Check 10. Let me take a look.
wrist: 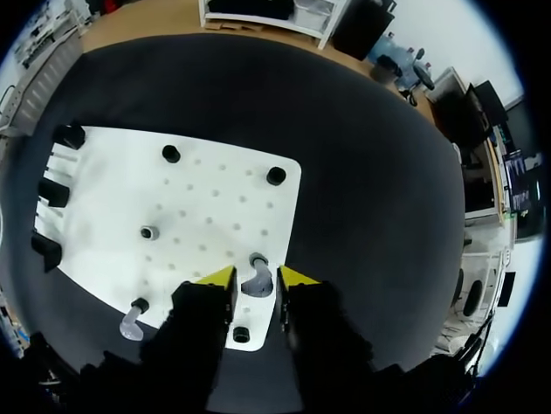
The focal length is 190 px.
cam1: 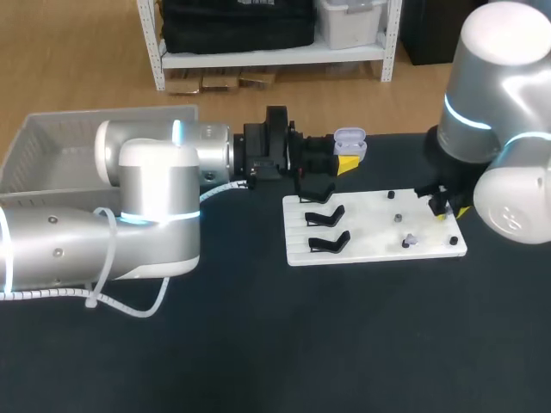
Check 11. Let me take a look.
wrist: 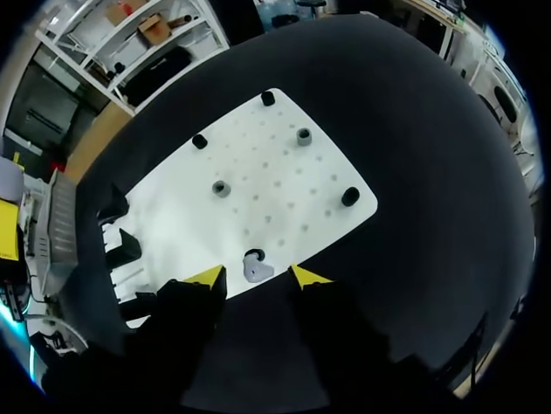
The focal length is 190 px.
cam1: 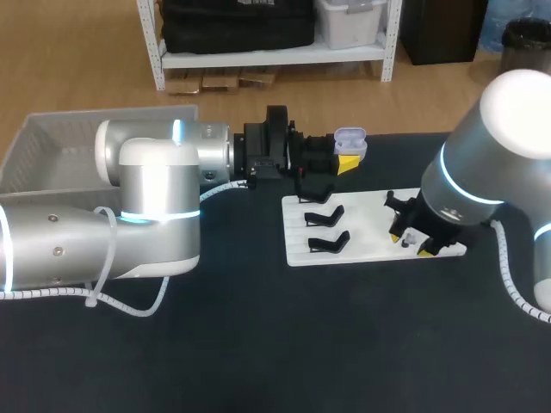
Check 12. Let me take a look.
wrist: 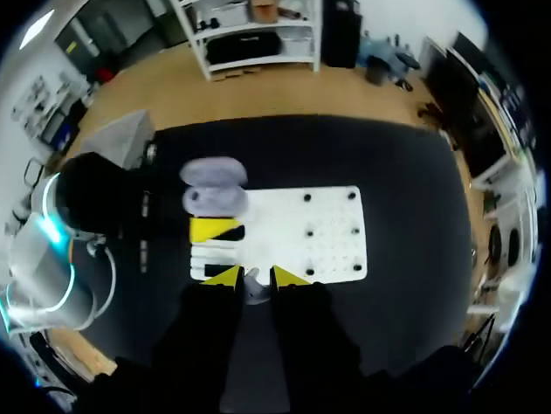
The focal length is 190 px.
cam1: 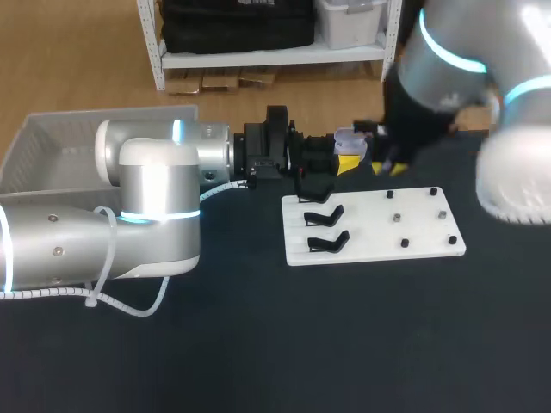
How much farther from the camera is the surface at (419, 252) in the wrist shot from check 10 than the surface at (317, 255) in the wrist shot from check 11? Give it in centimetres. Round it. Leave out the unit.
4
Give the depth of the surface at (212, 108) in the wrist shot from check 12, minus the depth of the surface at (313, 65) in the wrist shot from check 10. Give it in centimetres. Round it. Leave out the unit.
120
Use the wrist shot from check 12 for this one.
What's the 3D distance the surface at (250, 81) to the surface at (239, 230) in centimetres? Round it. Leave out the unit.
171
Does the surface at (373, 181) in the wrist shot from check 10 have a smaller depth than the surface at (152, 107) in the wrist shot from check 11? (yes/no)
yes
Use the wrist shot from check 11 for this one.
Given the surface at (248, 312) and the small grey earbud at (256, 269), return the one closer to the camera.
small grey earbud at (256, 269)
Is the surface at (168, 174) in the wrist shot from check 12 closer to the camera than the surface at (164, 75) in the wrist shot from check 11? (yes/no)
yes
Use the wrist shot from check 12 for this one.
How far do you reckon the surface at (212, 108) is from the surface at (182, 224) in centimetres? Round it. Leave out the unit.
143
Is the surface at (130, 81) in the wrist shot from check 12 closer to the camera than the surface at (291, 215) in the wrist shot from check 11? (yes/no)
no
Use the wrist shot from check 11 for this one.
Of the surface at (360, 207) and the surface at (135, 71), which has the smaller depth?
surface at (360, 207)
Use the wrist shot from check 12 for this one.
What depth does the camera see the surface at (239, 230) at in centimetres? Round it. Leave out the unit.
27
